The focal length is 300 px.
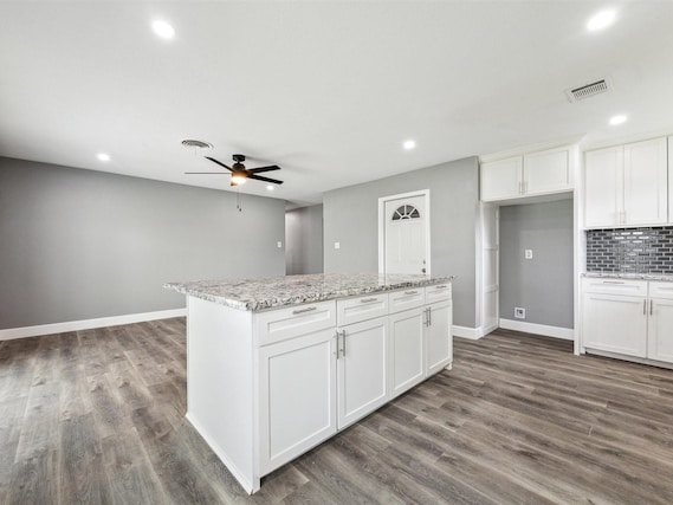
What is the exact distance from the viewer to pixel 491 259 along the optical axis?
14.4 ft

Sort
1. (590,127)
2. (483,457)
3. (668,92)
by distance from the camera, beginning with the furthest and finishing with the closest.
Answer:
(590,127), (668,92), (483,457)

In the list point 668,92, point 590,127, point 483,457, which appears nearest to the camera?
point 483,457

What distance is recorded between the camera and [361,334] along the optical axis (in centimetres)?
195

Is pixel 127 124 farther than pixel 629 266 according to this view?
No

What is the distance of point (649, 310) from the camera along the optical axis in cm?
314

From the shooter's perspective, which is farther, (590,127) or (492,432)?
(590,127)

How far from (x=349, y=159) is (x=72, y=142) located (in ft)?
10.8

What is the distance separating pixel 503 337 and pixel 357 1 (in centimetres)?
408

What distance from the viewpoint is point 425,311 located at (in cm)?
256

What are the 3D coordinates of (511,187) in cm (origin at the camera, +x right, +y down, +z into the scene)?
(218, -81, 387)

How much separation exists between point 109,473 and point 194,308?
93 cm

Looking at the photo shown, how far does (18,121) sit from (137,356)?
261 cm

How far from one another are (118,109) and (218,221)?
3417 millimetres

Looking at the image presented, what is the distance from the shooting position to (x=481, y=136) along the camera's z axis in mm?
3345

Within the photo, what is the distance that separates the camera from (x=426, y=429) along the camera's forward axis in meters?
1.98

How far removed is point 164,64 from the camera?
6.42 ft

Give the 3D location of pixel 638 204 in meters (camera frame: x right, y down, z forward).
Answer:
(3.20, -0.52, 3.36)

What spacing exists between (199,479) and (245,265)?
5.05m

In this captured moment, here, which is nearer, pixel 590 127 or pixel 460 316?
pixel 590 127

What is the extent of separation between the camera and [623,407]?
7.59ft

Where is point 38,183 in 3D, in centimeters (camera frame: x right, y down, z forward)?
(-421, -97, 401)

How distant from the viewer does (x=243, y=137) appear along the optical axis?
128 inches
